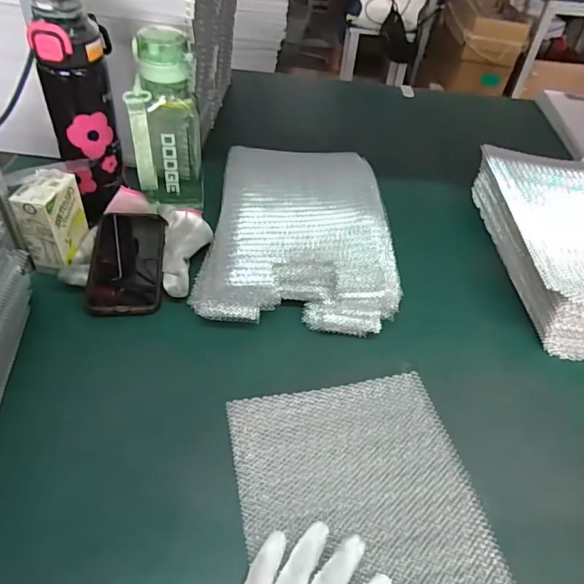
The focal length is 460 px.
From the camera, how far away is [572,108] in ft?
3.381

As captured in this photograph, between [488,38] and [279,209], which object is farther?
[488,38]

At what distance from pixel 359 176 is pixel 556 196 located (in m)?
0.281

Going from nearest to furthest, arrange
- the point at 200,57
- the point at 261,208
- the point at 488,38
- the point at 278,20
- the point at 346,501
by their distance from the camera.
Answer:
the point at 346,501 < the point at 261,208 < the point at 200,57 < the point at 488,38 < the point at 278,20

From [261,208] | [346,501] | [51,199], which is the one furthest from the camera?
[261,208]

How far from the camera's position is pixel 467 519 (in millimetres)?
400

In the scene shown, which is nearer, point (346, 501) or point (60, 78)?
point (346, 501)

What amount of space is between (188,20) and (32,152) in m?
0.327

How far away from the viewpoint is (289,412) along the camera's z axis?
45.6cm

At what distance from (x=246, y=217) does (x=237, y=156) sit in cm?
16.2

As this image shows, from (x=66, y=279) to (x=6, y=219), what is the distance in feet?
0.289

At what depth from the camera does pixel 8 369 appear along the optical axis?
45.9cm

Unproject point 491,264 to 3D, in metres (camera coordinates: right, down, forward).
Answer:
(0.279, -0.039, 0.647)

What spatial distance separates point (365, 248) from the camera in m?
0.542

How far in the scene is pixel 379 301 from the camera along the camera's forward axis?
515mm

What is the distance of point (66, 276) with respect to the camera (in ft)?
1.706

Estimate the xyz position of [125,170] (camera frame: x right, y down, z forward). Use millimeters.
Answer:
(-224, -163, 622)

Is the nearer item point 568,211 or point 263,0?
point 568,211

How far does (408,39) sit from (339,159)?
183.3 cm

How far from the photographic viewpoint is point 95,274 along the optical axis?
740 mm

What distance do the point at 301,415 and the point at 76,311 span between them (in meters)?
0.272

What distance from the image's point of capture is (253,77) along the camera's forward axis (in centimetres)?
105.7

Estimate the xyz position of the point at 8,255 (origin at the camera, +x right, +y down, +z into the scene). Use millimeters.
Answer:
(-279, -36, 454)
